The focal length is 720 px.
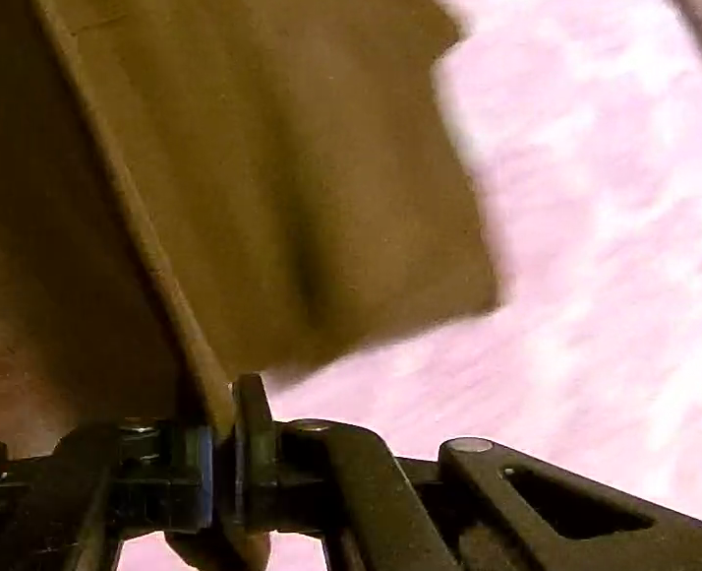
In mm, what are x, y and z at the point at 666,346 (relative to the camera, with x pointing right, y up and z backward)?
(247, -50, -537)

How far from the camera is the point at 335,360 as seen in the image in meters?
0.402

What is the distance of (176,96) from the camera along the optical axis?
38.2cm

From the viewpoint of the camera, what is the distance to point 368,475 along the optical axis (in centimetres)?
9.0

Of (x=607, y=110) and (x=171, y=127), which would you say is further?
(x=607, y=110)

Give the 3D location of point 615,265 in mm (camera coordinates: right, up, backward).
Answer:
(200, 11, -531)

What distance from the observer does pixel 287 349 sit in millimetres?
382

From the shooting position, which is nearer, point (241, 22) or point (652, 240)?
point (241, 22)

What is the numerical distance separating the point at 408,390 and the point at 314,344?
0.067 meters

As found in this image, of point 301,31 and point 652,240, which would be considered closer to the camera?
point 301,31

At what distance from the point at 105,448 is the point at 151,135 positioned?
0.996 ft

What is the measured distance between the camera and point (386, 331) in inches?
16.51

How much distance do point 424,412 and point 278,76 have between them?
0.211 metres

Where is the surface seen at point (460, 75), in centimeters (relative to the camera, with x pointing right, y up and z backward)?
(8.0, 14.5, -50.5)

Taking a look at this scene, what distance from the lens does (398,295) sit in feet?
1.389

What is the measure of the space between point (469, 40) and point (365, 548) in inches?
19.62

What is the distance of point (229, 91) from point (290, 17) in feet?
0.241

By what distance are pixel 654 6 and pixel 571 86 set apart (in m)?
0.197

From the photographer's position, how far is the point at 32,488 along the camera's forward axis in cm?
7.8

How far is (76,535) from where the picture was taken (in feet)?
0.223

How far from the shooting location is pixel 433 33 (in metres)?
0.491
